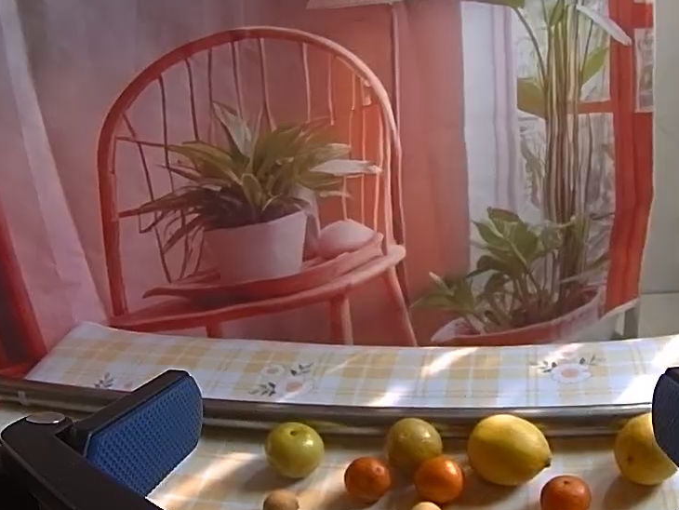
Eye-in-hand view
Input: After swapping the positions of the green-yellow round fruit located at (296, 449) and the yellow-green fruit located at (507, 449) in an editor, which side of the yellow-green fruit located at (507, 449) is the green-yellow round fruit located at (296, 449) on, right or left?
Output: right
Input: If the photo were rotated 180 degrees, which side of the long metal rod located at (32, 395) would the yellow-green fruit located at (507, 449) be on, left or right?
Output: left
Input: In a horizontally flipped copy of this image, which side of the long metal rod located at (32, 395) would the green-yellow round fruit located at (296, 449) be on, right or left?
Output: left
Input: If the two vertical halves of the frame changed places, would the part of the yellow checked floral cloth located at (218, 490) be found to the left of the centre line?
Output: no
